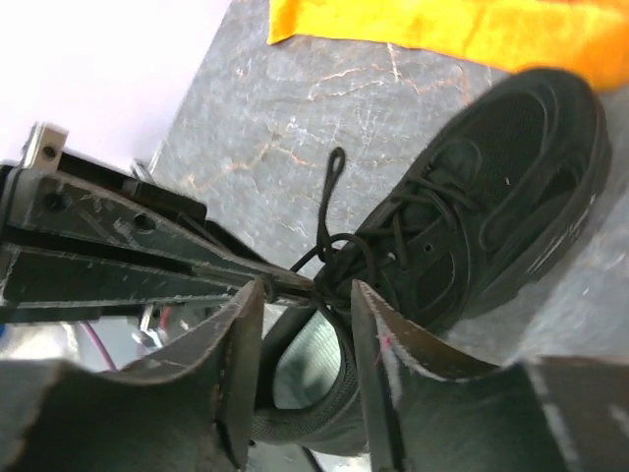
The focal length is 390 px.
The z-distance from the camera to the spot at x=277, y=399 is 0.247 meters.
The depth of the spot at x=589, y=38 is 0.211 meters.
The spot at x=429, y=104 sits deeper in the scene than the spot at x=589, y=308, by 0.098 meters.
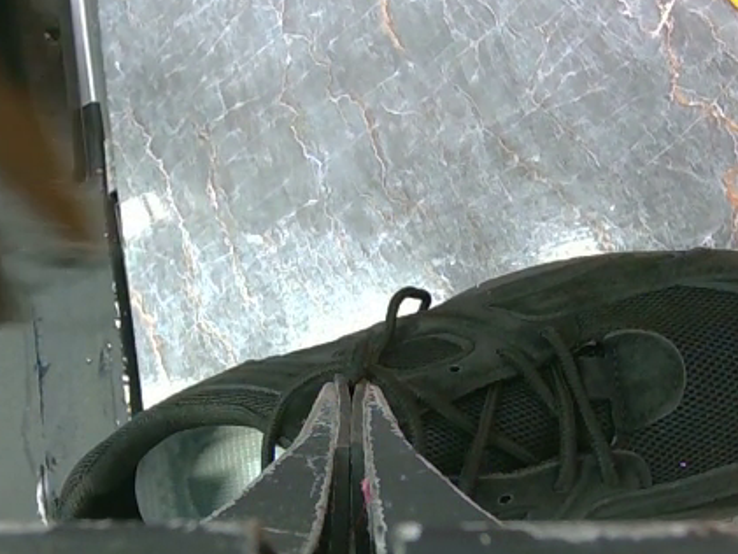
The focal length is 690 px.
The z-distance from the camera to the spot at x=400, y=349 is 0.223 meters.
The depth of the spot at x=354, y=198 is 0.335 meters.
The spot at x=174, y=148 sits deeper in the scene than the spot at x=735, y=102, by 0.117 meters.
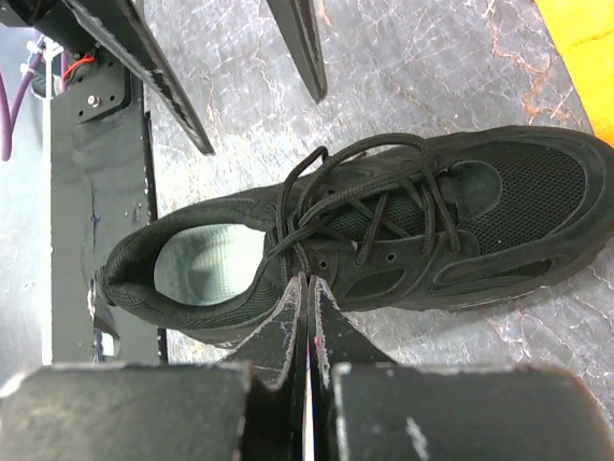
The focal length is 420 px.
The z-distance from the camera to the spot at x=173, y=265 is 0.271 meters.
The depth of the spot at x=336, y=288 is 0.192 meters.
The spot at x=231, y=150 sits deeper in the scene than the spot at x=519, y=288, by 0.130 meters.
